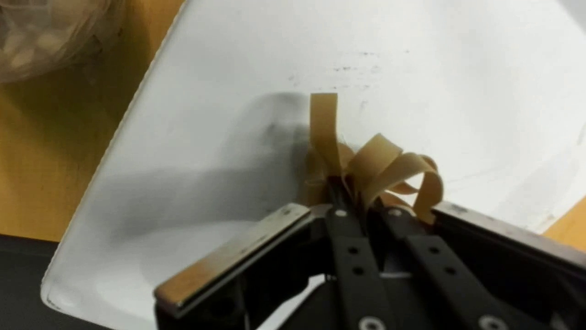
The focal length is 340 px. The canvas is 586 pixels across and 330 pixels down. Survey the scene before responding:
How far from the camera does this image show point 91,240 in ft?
0.667

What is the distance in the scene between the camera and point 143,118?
17.3cm

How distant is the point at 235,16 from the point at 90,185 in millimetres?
123

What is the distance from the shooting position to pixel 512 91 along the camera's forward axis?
7.90 inches

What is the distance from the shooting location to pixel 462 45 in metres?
0.183

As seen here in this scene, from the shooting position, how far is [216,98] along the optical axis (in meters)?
0.174

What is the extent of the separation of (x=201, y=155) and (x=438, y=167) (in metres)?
0.149

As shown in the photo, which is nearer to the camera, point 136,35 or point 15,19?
point 15,19

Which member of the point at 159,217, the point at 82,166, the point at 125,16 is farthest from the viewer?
the point at 82,166

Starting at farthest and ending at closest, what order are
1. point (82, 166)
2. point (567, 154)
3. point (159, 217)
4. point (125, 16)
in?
point (82, 166)
point (125, 16)
point (567, 154)
point (159, 217)

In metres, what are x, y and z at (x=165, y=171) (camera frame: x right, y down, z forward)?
(-0.072, 0.004, 0.189)

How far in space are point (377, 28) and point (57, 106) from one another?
30.5 centimetres

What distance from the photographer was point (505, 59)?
0.191 m

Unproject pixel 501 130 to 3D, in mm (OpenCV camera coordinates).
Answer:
(132, -22, 212)

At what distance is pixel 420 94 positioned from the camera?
0.192 m

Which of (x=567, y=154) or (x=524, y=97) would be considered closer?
(x=524, y=97)

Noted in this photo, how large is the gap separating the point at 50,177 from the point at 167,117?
259mm

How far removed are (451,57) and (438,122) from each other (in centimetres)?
3.8

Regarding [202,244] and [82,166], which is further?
[82,166]

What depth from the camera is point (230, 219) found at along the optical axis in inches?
8.33

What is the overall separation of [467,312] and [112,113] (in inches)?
13.50

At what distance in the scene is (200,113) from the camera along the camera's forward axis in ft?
0.580

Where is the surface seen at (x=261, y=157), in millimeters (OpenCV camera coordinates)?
(-18, -4, 194)
